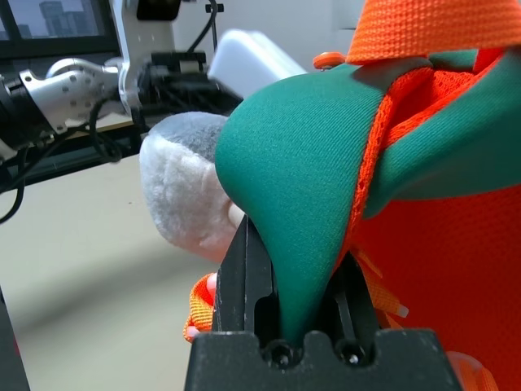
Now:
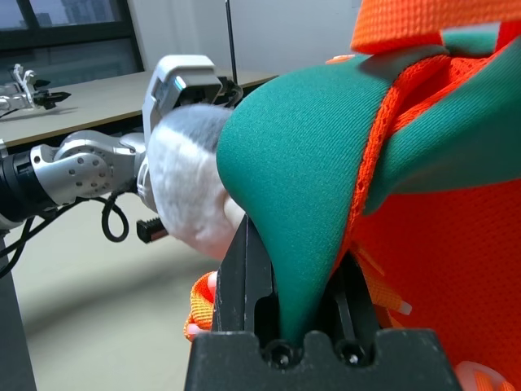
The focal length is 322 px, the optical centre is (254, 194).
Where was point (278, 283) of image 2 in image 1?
on the gripper
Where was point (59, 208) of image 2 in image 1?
moved
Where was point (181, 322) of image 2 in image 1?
[173, 320]
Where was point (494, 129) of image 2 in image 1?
on the gripper
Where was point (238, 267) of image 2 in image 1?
on the gripper
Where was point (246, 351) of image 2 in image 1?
on the gripper
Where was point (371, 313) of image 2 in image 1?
on the gripper
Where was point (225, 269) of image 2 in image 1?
on the gripper
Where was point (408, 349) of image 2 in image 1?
on the gripper
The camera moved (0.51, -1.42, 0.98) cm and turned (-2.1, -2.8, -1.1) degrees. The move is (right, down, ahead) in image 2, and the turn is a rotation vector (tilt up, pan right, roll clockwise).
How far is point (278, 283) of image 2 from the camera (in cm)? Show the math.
Same point in image 1: it moves with the camera, so can't triangulate
Estimated depth ≈ 8.0 cm
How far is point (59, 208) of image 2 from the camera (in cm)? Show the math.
Same point in image 1: it moved, so can't triangulate
Estimated depth ≈ 31.5 cm
